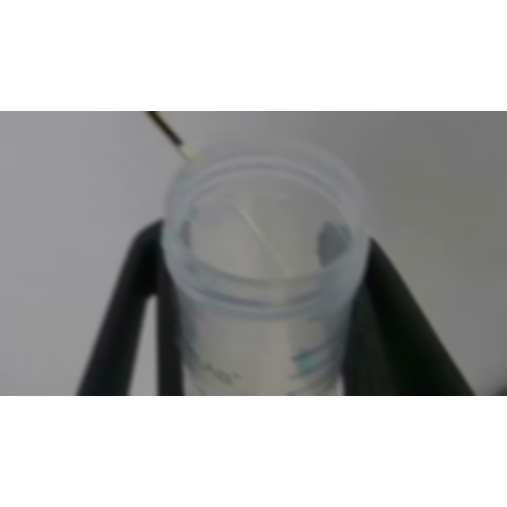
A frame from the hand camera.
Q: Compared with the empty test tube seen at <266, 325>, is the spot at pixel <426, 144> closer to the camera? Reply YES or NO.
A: NO
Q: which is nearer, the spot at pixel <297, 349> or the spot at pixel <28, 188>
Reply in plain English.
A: In the depth comparison of the spot at pixel <297, 349> and the spot at pixel <28, 188>, the closer one is the spot at pixel <297, 349>.
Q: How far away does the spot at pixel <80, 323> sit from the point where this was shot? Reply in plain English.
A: In this image, the depth of the spot at pixel <80, 323> is roughly 346 mm.
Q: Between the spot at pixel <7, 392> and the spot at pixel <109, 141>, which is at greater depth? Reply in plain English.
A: For the spot at pixel <7, 392> versus the spot at pixel <109, 141>, the deeper object is the spot at pixel <7, 392>.
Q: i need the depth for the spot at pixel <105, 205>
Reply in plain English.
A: The distance from the camera to the spot at pixel <105, 205> is 305 mm.
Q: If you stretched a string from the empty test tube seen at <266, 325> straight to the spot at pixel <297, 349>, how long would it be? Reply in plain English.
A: A string stretched from the empty test tube seen at <266, 325> to the spot at pixel <297, 349> would measure 9 mm.
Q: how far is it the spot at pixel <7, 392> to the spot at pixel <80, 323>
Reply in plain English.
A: The 3D distance between the spot at pixel <7, 392> and the spot at pixel <80, 323> comes to 59 mm.
